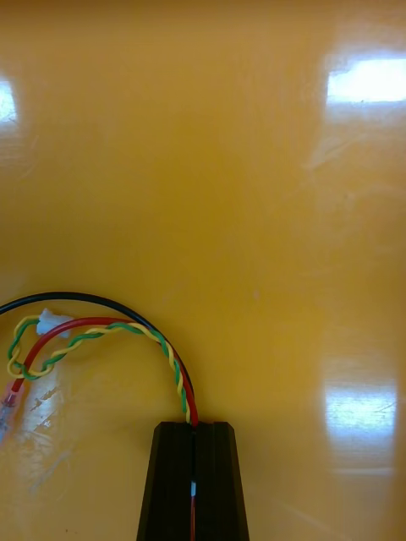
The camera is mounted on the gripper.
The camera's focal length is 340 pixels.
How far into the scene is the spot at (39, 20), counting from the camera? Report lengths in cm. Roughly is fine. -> 7 centimeters
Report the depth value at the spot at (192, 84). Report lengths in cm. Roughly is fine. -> 7 centimeters
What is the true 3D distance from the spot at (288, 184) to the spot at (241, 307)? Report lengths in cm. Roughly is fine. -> 3 centimeters
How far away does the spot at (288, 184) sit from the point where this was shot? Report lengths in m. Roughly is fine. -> 0.08 meters
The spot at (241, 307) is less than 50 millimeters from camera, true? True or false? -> false
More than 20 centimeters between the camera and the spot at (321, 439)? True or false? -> false
